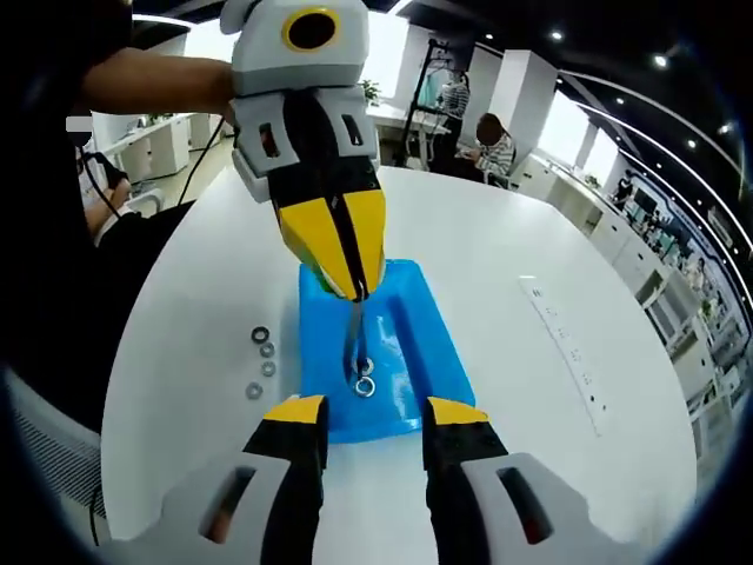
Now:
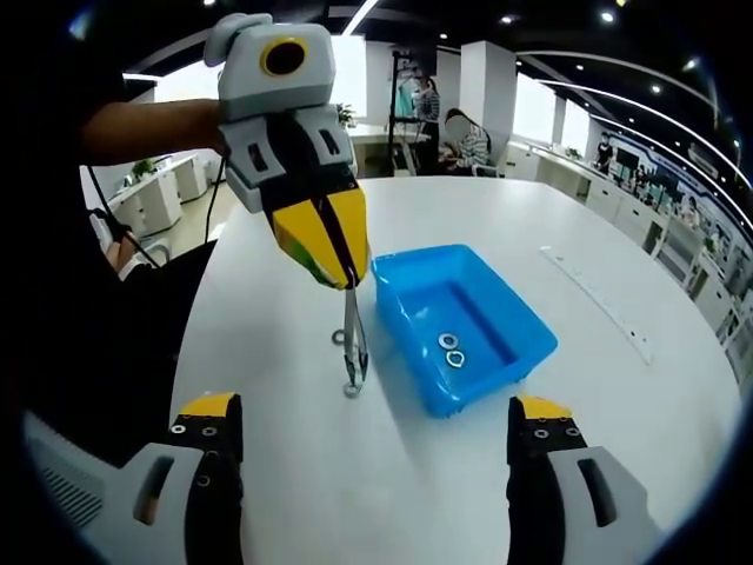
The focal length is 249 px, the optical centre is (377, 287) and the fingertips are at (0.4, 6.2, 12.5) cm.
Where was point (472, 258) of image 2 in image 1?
[417, 279]
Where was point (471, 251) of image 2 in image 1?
[419, 270]
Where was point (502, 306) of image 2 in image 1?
[433, 342]
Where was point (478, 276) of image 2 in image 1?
[418, 299]
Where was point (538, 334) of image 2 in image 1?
[457, 380]
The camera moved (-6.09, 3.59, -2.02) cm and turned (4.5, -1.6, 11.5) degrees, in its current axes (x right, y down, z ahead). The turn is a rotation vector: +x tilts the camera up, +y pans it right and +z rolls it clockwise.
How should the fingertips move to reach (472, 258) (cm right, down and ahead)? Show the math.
Match in image 1: (417, 279)
Lens distortion: too large to triangulate
Depth by eye ~ 27.1 cm
Right of the camera ~ 10.9 cm
Down from the camera ~ -3.4 cm
From the fingertips = (right, down, depth) - fingertips = (10.9, -3.4, 27.1) - (0.4, 6.2, 12.5) = (10.5, -9.6, 14.6) cm
Would the fingertips close on that exact spot? no
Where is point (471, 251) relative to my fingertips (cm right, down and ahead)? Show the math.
Match in image 1: (419, 270)
Lens distortion: too large to triangulate
Depth by eye ~ 27.2 cm
Right of the camera ~ 10.8 cm
Down from the camera ~ -4.2 cm
From the fingertips = (right, down, depth) - fingertips = (10.8, -4.2, 27.2) - (0.4, 6.2, 12.5) = (10.4, -10.4, 14.7) cm
Would the fingertips close on that exact spot? no
